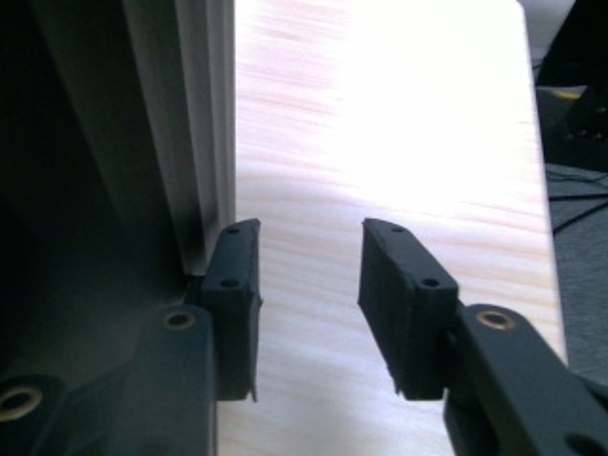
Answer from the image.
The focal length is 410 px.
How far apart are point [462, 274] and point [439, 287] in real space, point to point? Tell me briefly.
approx 4.3 inches
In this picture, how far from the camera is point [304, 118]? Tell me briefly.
Point [304, 118] sits about 8.9 inches away.
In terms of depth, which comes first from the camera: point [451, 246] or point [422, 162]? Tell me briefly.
That's point [451, 246].
